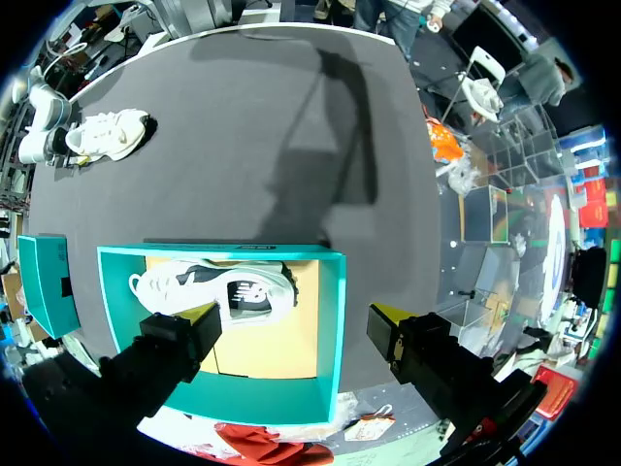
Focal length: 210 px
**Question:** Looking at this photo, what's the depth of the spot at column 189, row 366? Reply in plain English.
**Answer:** Around 6.7cm.

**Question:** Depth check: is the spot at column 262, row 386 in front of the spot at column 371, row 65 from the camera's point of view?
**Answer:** yes

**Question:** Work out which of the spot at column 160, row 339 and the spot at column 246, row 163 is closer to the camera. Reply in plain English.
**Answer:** The spot at column 160, row 339, by the look of it.

